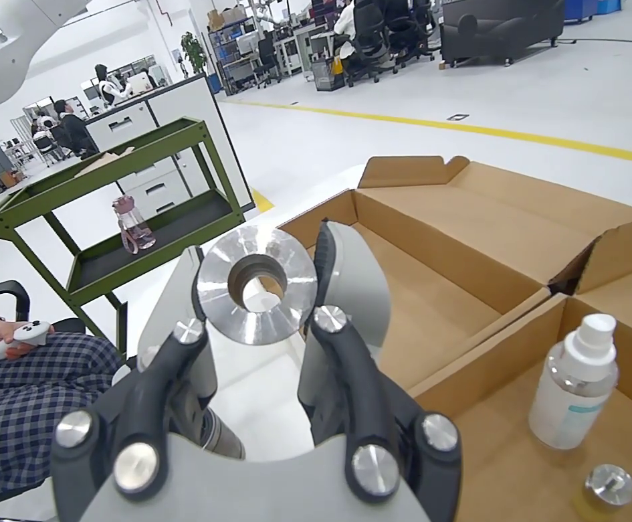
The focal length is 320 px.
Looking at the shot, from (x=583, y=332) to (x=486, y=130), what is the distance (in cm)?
232.7

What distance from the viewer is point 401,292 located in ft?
1.423

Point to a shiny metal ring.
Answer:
(256, 294)

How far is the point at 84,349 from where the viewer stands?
63.3 cm

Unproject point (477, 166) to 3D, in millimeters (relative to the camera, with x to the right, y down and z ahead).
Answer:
(293, -174, 613)

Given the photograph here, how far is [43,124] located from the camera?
4627 mm

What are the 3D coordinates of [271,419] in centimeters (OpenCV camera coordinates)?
(-5.1, 17.3, 35.0)

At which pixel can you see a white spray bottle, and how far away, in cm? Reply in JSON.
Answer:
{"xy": [575, 383], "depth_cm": 21.5}

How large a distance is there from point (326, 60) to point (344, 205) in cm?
475.2

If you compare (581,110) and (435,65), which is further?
(435,65)

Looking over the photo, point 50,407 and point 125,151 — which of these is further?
point 125,151

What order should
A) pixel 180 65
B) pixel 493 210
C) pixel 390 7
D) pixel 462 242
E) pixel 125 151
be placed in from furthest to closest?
1. pixel 180 65
2. pixel 390 7
3. pixel 125 151
4. pixel 493 210
5. pixel 462 242

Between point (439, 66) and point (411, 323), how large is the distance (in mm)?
4337

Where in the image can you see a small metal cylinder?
[608, 485]

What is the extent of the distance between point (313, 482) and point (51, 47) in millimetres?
7529

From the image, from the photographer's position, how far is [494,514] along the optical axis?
0.248 meters

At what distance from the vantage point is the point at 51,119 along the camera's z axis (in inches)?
182.35

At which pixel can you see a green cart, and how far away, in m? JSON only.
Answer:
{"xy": [121, 272], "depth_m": 0.975}

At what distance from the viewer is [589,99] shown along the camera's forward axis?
214.5cm

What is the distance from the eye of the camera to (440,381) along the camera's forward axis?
0.270 meters

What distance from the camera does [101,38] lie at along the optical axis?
5.004 m
